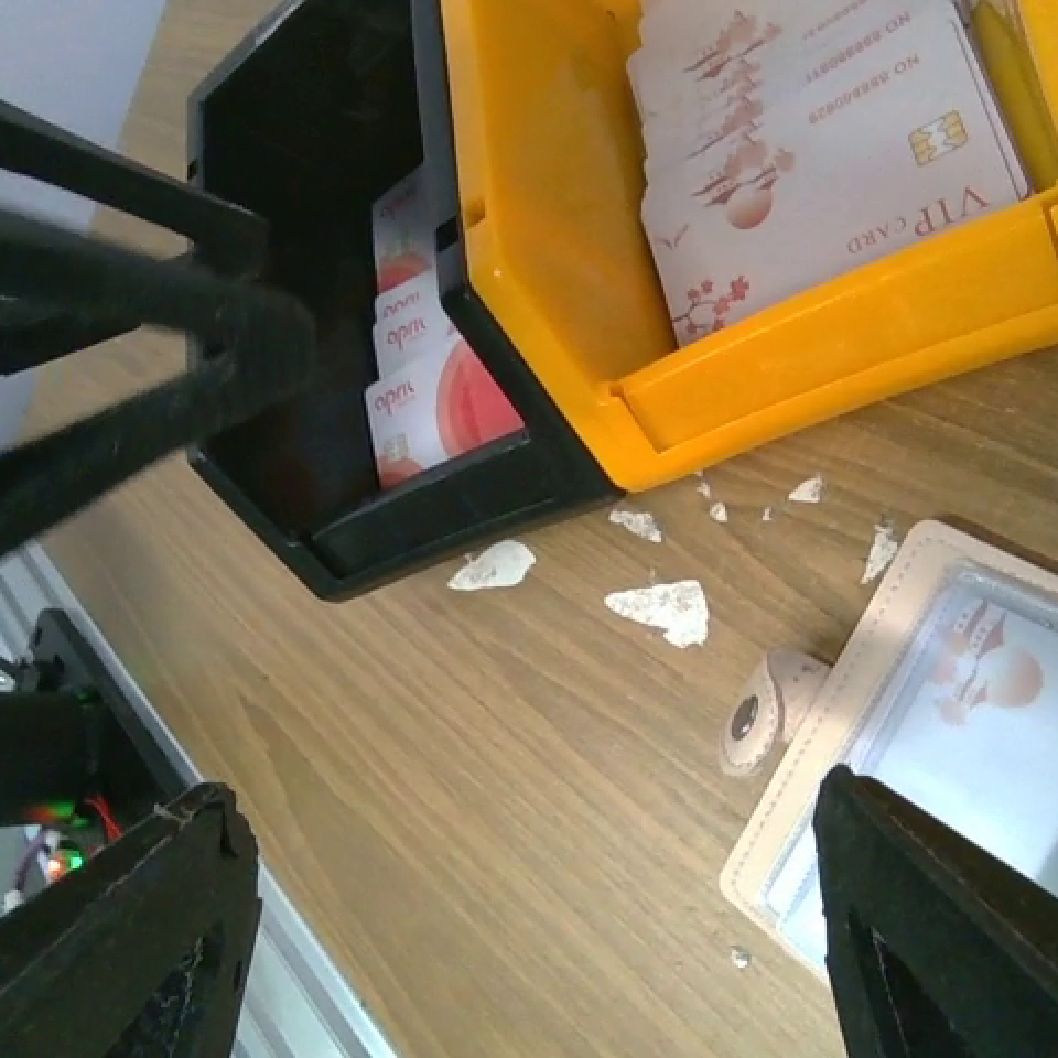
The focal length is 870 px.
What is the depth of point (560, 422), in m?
0.209
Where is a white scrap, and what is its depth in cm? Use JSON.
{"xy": [501, 567], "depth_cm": 28.1}
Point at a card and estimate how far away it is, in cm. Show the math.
Location: (873, 159)
Opposite edges: (654, 244), (984, 102)
Size in pixels = √((984 - 654)² + (244 - 102)²) = 359 px
Real size ≈ 8.5 cm
Distance = focal length × real size / size in pixels = 870 × 8.5 / 359 = 20.6 cm
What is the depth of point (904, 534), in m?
0.202
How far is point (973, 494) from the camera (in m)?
0.194
